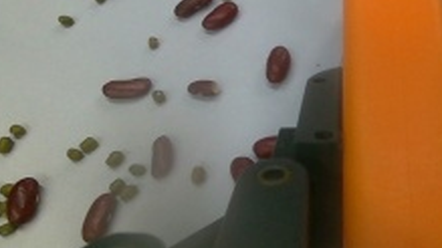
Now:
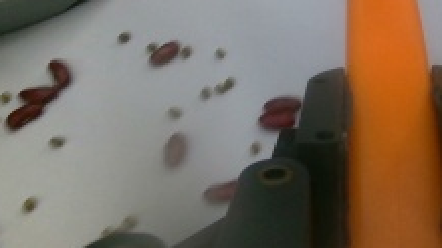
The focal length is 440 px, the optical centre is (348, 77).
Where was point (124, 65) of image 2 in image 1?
out of view
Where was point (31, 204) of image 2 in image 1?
out of view
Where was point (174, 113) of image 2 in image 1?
[69, 21]
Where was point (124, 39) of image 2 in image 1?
out of view
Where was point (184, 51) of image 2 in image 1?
out of view
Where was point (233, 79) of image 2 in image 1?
out of view
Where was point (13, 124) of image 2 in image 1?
out of view
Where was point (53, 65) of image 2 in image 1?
out of view
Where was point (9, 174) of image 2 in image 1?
out of view
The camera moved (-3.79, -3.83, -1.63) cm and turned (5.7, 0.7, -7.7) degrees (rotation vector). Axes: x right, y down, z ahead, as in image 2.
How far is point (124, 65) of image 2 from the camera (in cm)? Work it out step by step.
Same point in image 1: out of view, so can't triangulate
Depth: about 22.1 cm
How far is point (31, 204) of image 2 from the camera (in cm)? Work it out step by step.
Same point in image 1: out of view, so can't triangulate
Depth: about 17.3 cm
